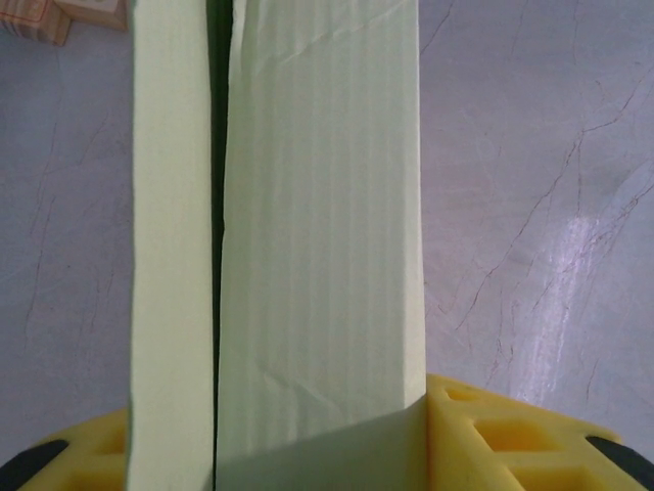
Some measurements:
<question>From where this photo was taken, how far away is pixel (434, 140)?
a. 7.2 inches
b. 14.4 inches
c. 29.0 inches</question>
<answer>a</answer>
<question>which is deeper pixel (196, 237) or pixel (543, 378)
a. pixel (196, 237)
b. pixel (543, 378)</question>
<answer>b</answer>
<question>Could you estimate how far pixel (536, 391) is from the camera?
a. 2.8 inches
b. 6.7 inches
c. 4.3 inches</question>
<answer>b</answer>
<question>Find the depth of pixel (255, 299).
a. 2.8 inches
b. 4.8 inches</question>
<answer>a</answer>
<question>Roughly how far is pixel (543, 378) from pixel (90, 41) in the actual scene?
a. 10.3 inches
b. 5.9 inches
c. 3.4 inches
d. 1.9 inches</question>
<answer>a</answer>
